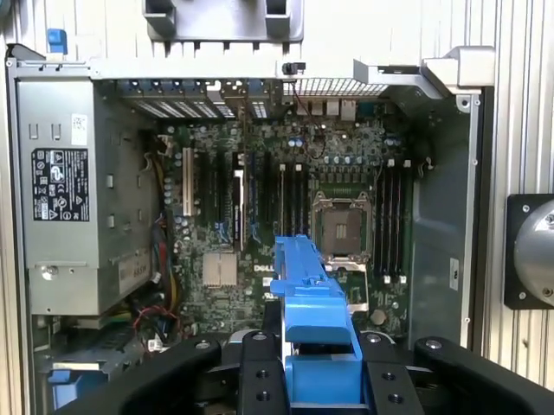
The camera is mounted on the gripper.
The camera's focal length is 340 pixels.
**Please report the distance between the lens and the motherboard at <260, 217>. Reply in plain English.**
From the lens, the motherboard at <260, 217> is about 44.9 centimetres away.

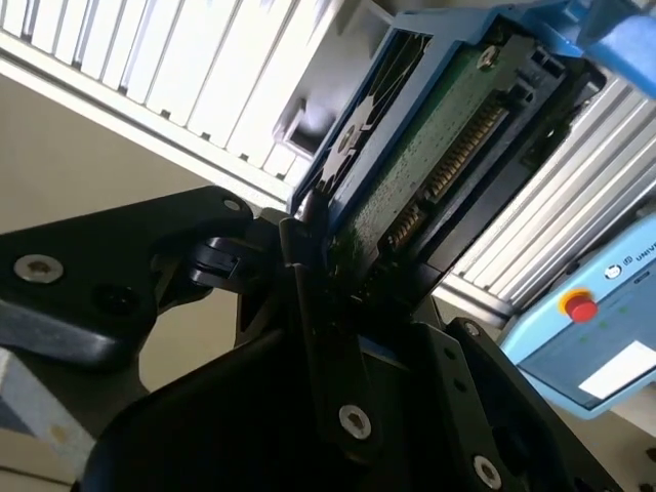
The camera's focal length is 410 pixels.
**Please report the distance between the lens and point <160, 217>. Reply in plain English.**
From the lens, point <160, 217> is about 9.4 centimetres away.

